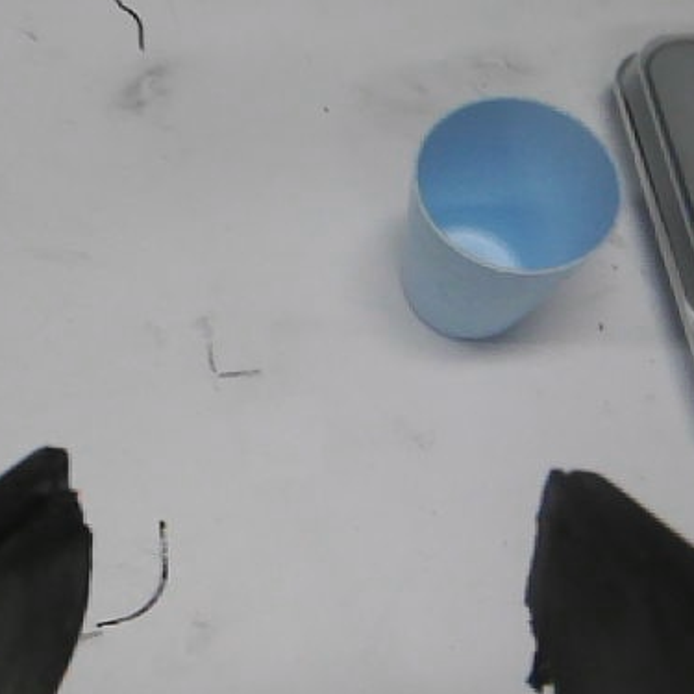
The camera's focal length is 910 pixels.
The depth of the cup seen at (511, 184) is 37.2 centimeters.
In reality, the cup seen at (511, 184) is 9.5 centimeters wide.
